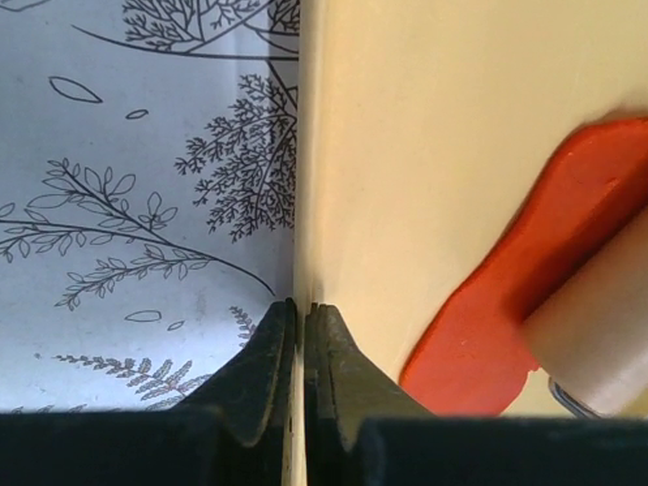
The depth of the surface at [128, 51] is 3.7 in.
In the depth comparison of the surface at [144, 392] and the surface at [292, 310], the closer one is the surface at [292, 310].
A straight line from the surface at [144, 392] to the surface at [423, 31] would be 4.6 in long.
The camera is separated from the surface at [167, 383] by 6.1 in.
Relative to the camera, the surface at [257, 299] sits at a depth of 5.8 in.
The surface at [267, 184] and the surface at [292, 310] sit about 1.2 in from each other.
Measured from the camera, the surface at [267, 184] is 4.9 in away.
